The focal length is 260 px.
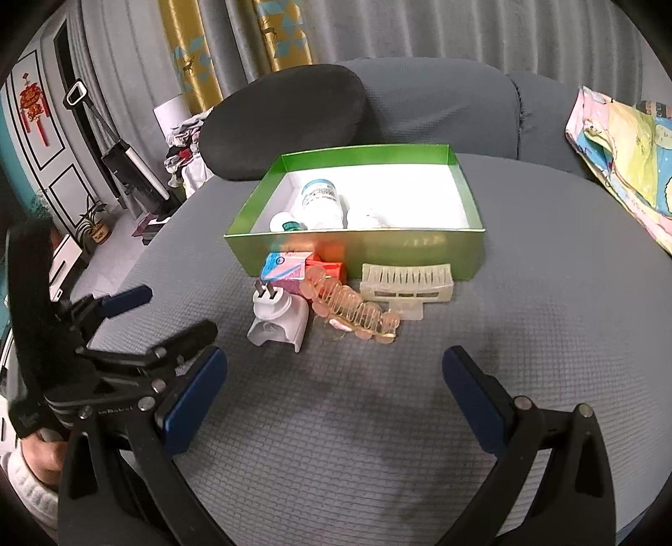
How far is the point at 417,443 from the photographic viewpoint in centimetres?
16.0

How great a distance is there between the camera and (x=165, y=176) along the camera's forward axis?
1267 mm

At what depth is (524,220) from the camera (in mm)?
295

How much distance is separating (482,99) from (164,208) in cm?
152.7

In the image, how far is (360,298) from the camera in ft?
0.76

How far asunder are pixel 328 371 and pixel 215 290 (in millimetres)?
188

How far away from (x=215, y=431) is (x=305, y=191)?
306mm

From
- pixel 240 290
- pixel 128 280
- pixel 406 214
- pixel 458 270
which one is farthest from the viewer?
pixel 128 280

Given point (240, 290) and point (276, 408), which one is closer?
point (276, 408)

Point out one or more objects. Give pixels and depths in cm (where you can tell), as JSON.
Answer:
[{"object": "dark cushion", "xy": [285, 121], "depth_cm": 42.2}, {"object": "green box", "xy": [361, 252], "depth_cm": 24.9}, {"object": "grey sofa seat", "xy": [336, 420], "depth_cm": 18.6}, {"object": "colourful folded cloth", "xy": [625, 159]}, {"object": "white bottle", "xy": [320, 204], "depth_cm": 30.8}, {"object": "red carton", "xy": [328, 269]}]

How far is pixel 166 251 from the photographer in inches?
15.68

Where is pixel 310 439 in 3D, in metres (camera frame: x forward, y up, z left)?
(0.177, -0.134, 0.020)

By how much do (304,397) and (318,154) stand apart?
34.1 centimetres

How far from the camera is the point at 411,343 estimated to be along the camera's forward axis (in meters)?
0.22

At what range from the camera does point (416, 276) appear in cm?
22.2

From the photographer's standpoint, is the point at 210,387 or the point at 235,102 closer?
the point at 210,387

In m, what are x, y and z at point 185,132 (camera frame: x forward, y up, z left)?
(0.619, 0.438, 0.469)

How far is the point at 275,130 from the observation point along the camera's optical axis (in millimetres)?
430
